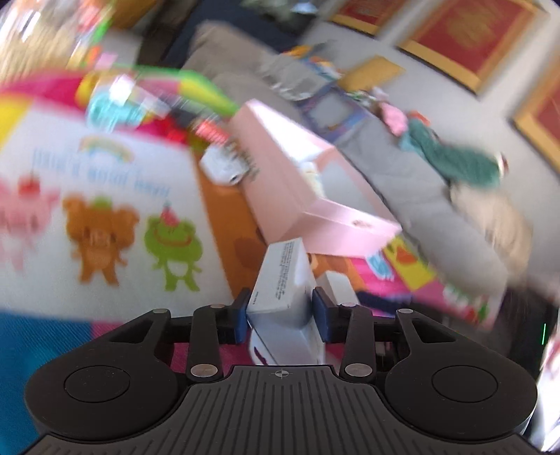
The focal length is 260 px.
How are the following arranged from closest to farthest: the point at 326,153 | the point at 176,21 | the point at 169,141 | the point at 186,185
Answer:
1. the point at 186,185
2. the point at 169,141
3. the point at 326,153
4. the point at 176,21

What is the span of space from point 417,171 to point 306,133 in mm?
823

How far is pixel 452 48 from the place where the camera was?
1022 mm

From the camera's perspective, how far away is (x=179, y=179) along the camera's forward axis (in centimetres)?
23.1

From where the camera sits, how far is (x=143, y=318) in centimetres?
8.1

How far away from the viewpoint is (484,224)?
0.778 m

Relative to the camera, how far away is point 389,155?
110.1cm

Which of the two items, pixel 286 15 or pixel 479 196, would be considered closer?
pixel 479 196

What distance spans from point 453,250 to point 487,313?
19.10 inches

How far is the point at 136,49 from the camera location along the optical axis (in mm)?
814

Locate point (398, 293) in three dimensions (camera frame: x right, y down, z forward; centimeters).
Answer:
(18.4, 9.7, 37.1)

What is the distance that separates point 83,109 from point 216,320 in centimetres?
26.7

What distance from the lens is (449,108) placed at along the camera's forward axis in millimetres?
1080

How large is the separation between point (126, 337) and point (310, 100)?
5.266 ft

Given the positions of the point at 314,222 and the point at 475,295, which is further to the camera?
the point at 475,295

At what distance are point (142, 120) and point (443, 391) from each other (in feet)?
1.069

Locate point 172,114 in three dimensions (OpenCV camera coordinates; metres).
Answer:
(-0.125, -0.134, 0.264)

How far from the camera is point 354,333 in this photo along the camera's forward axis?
0.078 metres

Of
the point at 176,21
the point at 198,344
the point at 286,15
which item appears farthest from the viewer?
the point at 176,21

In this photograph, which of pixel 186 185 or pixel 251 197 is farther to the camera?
pixel 251 197

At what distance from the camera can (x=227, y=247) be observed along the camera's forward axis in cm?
21.1

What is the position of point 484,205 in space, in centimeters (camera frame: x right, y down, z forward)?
(79.0, -9.8, 78.1)

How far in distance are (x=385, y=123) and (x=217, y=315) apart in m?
1.307
